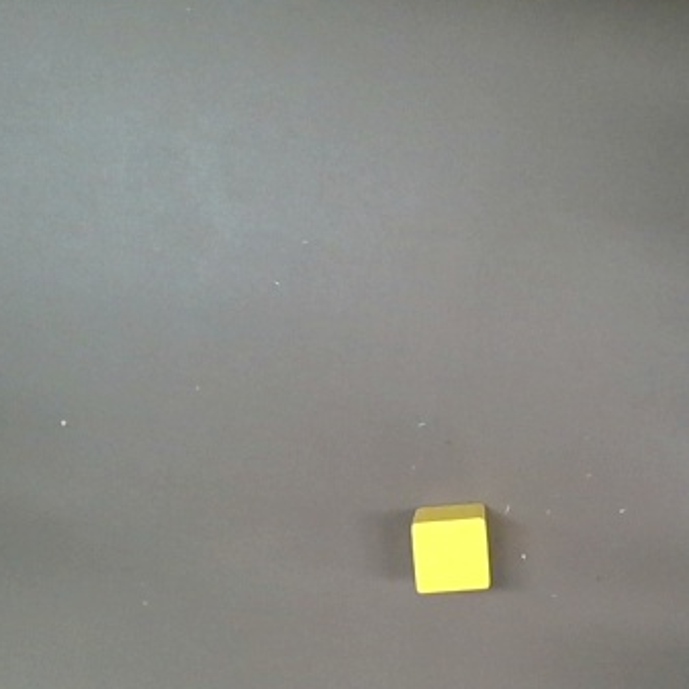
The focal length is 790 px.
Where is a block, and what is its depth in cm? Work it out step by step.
Location: (450, 548)
Edge pixels: (451, 506), (451, 591)
Size in the image = 591 - 506 = 85 px
Physical size ≈ 5.9 cm
Depth = focal length * physical size / size in the image = 790 * 5.9 / 85 = 54.8 cm
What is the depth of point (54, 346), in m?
0.574
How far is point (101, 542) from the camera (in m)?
0.596
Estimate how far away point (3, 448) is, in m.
0.589
